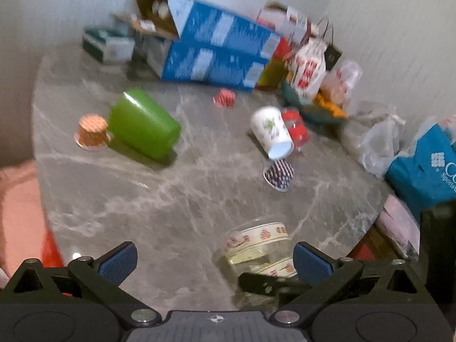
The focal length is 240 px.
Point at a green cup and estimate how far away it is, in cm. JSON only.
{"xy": [137, 121], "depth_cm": 27.6}
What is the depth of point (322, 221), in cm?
36.4
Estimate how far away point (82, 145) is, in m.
0.280
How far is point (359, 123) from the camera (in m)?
0.653
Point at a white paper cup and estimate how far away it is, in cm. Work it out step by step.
Position in the image: (267, 125)
Endpoints: (257, 139), (286, 127)
Apparent span = sqrt((286 - 257)**2 + (139 - 127)**2) = 31 px
True span ~ 5.7 cm
Distance = focal length * true span / apparent span = 240 * 5.7 / 31 = 44.1 cm
